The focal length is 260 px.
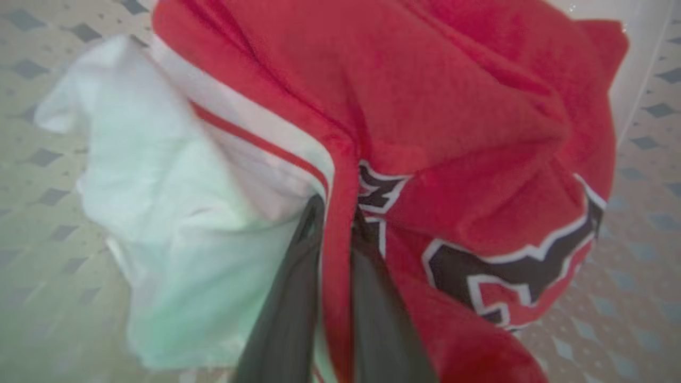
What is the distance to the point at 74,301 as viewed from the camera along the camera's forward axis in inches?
2.93

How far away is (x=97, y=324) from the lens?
0.078 metres

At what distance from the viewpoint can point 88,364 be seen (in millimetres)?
71

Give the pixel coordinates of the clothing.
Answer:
(468, 117)
